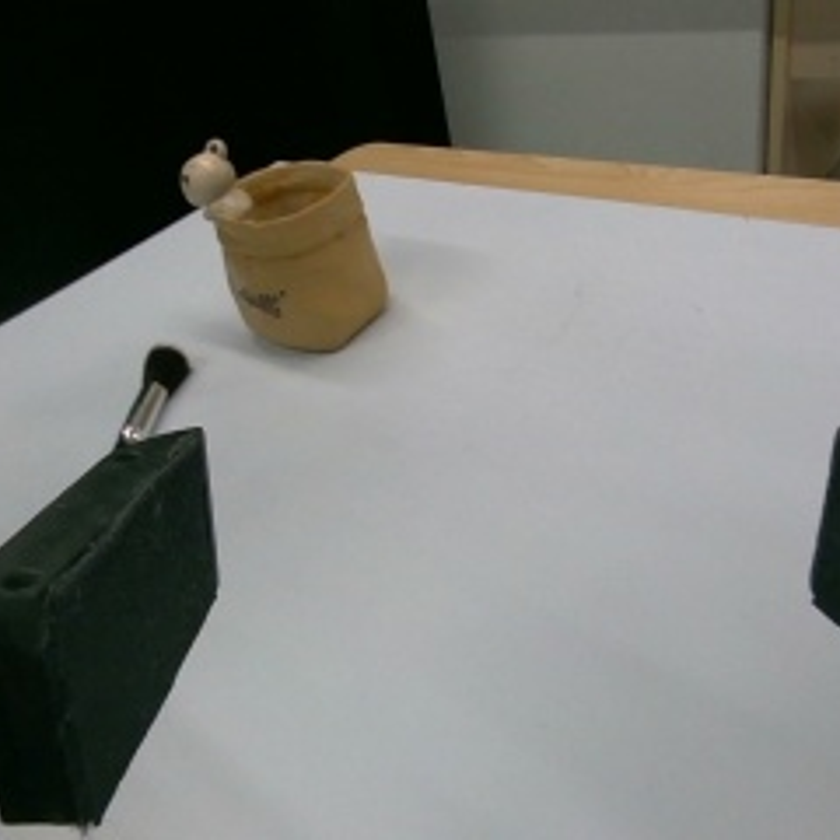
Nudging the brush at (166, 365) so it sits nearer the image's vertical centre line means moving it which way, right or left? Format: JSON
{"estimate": "right"}
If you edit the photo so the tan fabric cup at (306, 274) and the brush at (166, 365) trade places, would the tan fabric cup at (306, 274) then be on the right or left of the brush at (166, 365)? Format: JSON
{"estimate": "left"}
